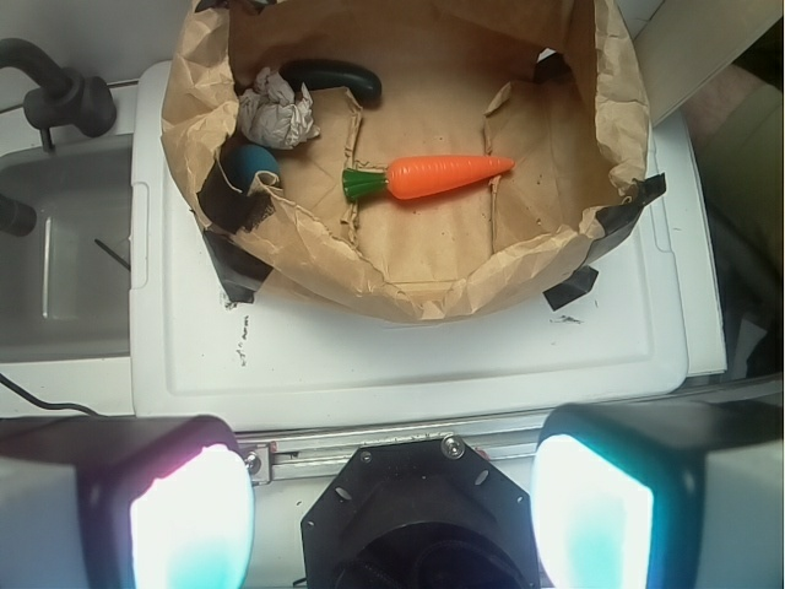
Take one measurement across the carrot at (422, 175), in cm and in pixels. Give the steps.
True size ≈ 12.7 cm
Edges: (343, 189), (513, 161)
Size in pixels = sqrt((513 - 343)^2 + (189 - 161)^2) = 172 px
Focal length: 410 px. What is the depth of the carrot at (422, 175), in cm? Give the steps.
Distance = focal length * true size / size in pixels = 410 * 12.7 / 172 = 30.3 cm
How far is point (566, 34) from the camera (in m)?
0.23
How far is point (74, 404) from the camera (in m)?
0.30
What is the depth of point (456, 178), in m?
0.29
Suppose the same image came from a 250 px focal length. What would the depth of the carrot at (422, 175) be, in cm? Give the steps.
Distance = focal length * true size / size in pixels = 250 * 12.7 / 172 = 18.5 cm
